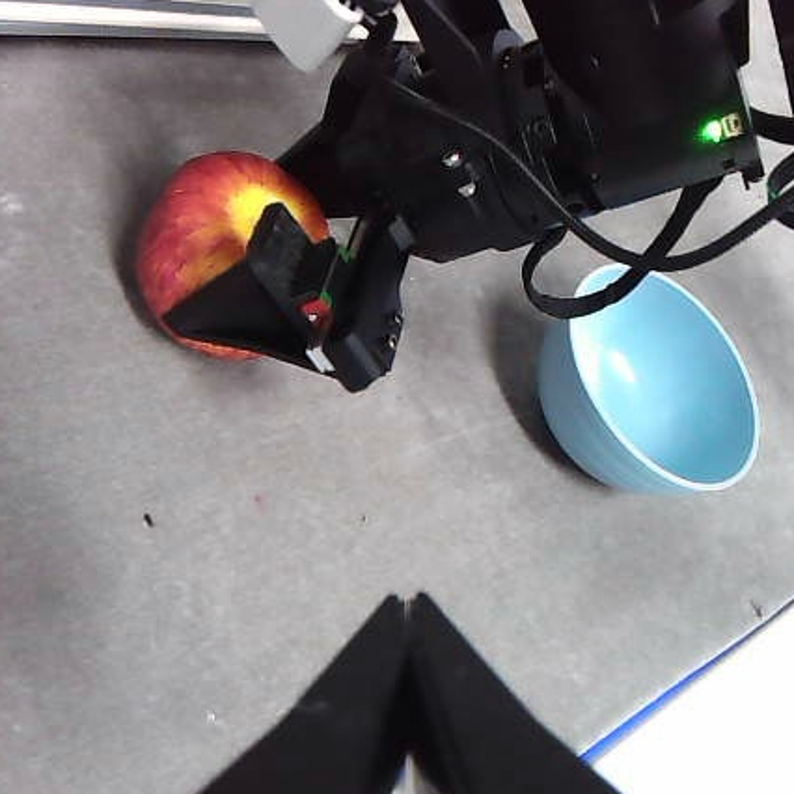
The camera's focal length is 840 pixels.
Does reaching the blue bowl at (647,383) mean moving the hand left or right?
right
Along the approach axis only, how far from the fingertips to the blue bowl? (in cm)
34.6 centimeters
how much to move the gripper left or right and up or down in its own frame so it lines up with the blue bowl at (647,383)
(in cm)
right by 13.3 centimeters; down by 7.9 centimeters
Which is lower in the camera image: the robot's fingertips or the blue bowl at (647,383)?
the robot's fingertips
